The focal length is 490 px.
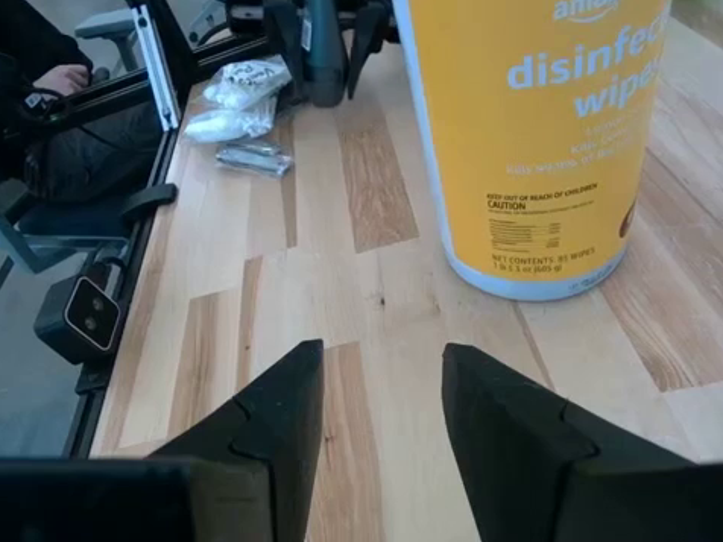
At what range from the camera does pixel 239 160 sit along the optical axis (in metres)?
0.463

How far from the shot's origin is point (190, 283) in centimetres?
38.2

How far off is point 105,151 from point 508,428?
1110mm

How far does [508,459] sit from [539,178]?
0.171 m

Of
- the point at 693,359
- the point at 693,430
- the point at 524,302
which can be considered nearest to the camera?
the point at 693,430

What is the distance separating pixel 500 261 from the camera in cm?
26.9

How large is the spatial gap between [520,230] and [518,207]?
0.015 metres

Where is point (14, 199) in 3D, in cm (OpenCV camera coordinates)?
(-89.1, -18.3, 121.4)

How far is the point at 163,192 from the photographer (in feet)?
1.549

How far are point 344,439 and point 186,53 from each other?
0.572m

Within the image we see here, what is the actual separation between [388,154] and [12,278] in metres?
2.276

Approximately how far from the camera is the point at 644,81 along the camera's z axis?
20.1 cm

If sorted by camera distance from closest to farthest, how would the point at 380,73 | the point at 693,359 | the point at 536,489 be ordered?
the point at 536,489, the point at 693,359, the point at 380,73

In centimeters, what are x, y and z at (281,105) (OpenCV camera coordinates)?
(-8.7, -18.0, 53.3)

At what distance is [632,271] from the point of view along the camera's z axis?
11.21 inches

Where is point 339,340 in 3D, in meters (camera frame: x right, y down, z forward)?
(-0.014, 0.043, 0.306)

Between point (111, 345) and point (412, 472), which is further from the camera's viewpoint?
point (111, 345)

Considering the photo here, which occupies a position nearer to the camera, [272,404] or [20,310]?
[272,404]

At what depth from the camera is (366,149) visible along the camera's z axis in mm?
439

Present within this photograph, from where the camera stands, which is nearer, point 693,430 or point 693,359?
point 693,430

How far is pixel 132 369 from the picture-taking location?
33.6 centimetres

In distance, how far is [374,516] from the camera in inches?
9.11

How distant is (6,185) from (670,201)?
142.3 cm
